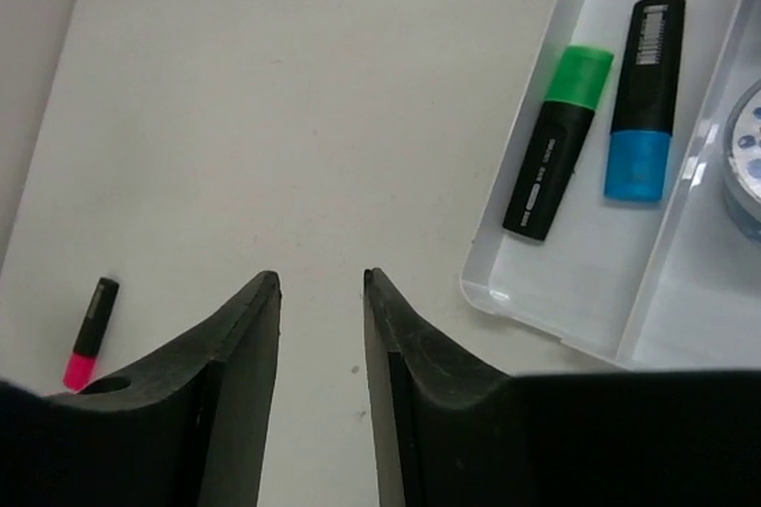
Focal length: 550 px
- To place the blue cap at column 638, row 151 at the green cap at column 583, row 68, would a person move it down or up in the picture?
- Up.
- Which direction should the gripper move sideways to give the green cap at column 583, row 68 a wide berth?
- Left.
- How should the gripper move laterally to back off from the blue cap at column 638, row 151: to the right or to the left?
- Left.
